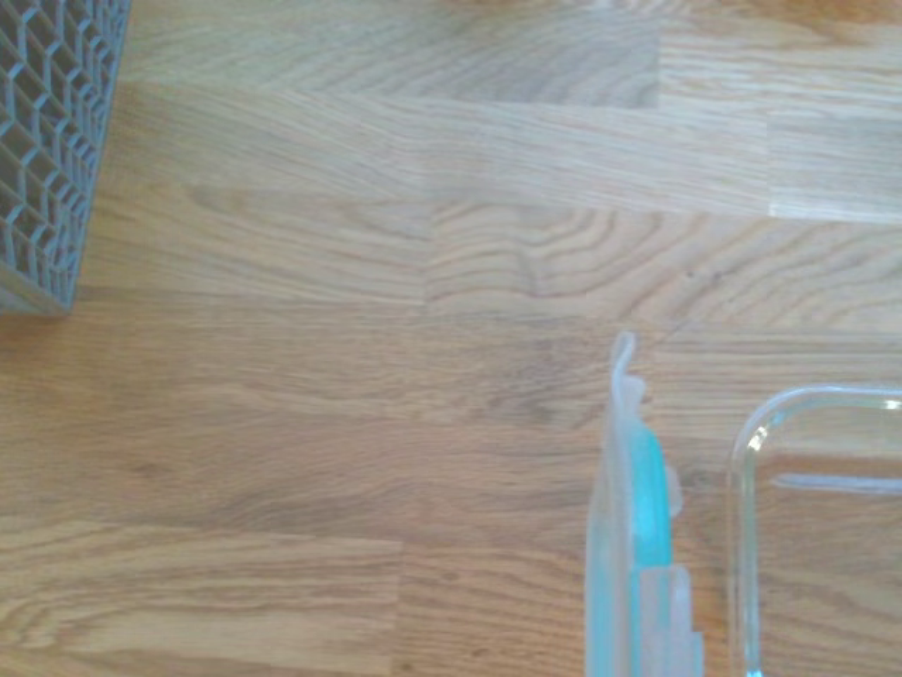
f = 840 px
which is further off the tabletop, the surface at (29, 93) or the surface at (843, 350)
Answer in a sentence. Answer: It's the surface at (29, 93).
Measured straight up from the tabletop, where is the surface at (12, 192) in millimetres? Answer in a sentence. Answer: Its height is 62 millimeters.
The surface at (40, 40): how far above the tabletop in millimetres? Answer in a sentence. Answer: Its height is 65 millimeters.
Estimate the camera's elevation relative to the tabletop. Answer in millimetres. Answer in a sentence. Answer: It's 355 millimeters up.
